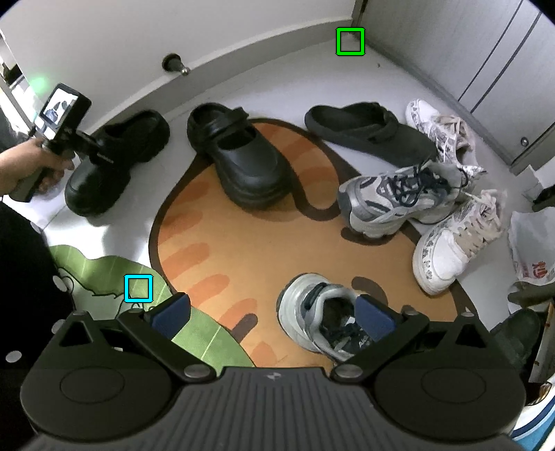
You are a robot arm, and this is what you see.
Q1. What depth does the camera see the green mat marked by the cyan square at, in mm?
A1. 377 millimetres.

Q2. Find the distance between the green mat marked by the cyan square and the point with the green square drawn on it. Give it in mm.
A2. 945 millimetres.

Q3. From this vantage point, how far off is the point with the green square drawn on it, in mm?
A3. 673 millimetres.

